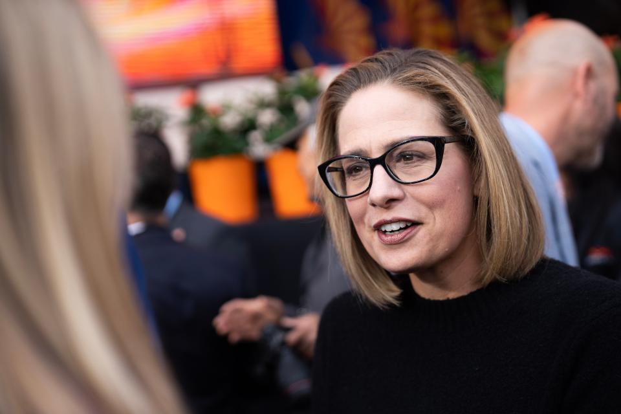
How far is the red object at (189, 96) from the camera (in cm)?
428.9
